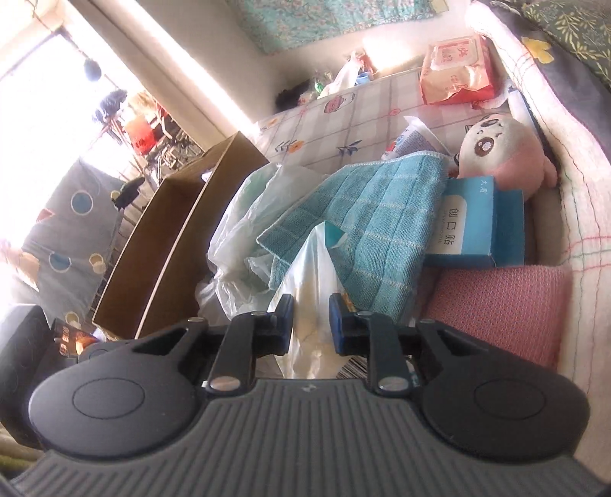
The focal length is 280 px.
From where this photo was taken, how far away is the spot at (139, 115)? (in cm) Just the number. 194.8
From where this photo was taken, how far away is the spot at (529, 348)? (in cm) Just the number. 13.2
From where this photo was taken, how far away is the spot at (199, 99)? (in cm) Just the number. 161.6
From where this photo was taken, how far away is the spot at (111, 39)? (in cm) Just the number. 112.9
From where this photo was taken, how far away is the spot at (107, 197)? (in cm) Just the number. 208.8
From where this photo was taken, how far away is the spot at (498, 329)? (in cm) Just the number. 15.0
